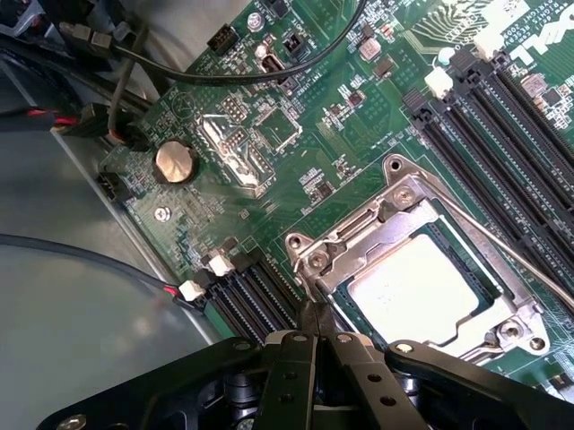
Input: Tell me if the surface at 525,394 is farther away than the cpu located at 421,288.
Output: No.
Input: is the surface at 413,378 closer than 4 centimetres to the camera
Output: No.
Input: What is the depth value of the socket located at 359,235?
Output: Somewhere near 15.3 centimetres.
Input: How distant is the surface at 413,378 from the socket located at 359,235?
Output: It's about 6.7 centimetres.
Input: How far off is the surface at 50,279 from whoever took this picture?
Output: The camera is 13.0 centimetres from the surface at 50,279.
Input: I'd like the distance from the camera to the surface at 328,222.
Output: About 16.1 centimetres.
